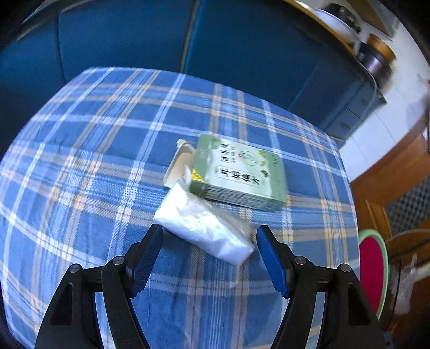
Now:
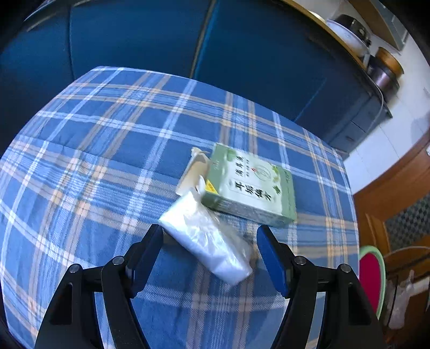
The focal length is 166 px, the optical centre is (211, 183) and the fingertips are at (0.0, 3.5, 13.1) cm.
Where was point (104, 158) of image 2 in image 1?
[99, 153]
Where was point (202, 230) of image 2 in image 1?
[197, 217]
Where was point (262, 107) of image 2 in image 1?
[252, 96]
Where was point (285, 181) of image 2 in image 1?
[273, 165]
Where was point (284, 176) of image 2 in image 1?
[271, 160]
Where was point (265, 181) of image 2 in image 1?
[252, 165]
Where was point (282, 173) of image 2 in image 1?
[269, 157]
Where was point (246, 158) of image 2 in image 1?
[231, 145]
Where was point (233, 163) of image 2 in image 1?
[218, 150]
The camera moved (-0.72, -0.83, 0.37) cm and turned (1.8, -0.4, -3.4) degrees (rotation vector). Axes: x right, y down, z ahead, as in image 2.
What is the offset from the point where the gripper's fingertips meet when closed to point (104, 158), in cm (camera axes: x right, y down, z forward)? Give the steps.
In image 1: (99, 153)
Lens distortion: too large to triangulate
Estimated depth: about 13.9 cm
Right of the camera: about -10.6 cm
Down from the camera: about -2.5 cm
Offset = (right, down, depth) - fingertips = (-10.6, -2.5, 13.9) - (0.0, 3.5, 13.1) = (-10.6, -6.0, 0.8) cm
Would the fingertips close on that exact spot? no
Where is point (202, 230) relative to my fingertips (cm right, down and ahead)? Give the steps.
In image 1: (197, 217)
Lens distortion: small
Without the rotation = (197, 217) rotated by (-1.8, 0.4, 3.4) degrees = (196, 222)
Shift in y = 222 - 230 = -8 px, too small to triangulate
Estimated depth: about 10.5 cm
Right of the camera = (x - centre x) * depth / focal length = (202 - 211) * 10.5 / 166 = -0.6 cm
Down from the camera = (y - centre y) * depth / focal length = (230 - 183) * 10.5 / 166 = 3.0 cm
Offset = (right, down, depth) - fingertips = (-0.6, 3.0, 10.5) - (0.0, 3.5, 13.1) = (-0.6, -0.5, -2.6) cm
Would the fingertips close on that exact spot? maybe
